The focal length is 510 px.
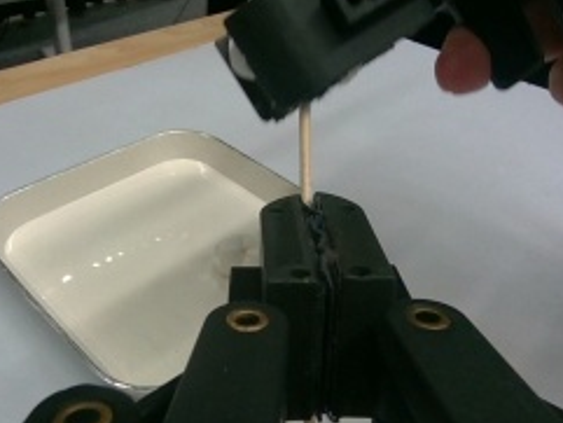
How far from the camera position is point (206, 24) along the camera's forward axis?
0.584 meters

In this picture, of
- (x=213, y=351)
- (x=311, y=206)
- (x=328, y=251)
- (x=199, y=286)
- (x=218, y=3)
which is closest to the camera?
(x=213, y=351)

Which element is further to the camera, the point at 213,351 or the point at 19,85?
the point at 19,85

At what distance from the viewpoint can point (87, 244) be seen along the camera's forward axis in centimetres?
26.4

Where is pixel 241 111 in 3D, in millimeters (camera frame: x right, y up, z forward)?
(-31, 78, 395)

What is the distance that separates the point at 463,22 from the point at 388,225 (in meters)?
0.178

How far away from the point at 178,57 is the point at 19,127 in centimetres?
16.8

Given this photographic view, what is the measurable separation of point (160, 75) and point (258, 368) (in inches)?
15.77

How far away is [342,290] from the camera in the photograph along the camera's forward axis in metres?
0.079

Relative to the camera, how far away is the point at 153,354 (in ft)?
0.712

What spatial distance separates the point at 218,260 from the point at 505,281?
0.156 meters

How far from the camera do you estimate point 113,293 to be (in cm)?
24.0

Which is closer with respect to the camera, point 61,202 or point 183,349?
point 183,349

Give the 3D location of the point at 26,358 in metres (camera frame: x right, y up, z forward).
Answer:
(-0.109, -0.063, 0.209)

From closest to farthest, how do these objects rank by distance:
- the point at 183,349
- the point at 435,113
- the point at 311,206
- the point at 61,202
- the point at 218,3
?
the point at 311,206 → the point at 183,349 → the point at 61,202 → the point at 435,113 → the point at 218,3

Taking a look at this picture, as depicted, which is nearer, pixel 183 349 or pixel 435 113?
pixel 183 349

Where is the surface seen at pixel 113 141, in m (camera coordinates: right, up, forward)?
(-0.115, 0.048, 0.343)

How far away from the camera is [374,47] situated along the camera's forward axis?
0.109 m

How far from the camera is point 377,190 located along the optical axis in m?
0.334

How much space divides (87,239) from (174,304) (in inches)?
2.61

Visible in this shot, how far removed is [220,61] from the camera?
0.462 meters

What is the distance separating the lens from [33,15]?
2.071 m

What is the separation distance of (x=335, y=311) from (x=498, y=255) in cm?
24.6
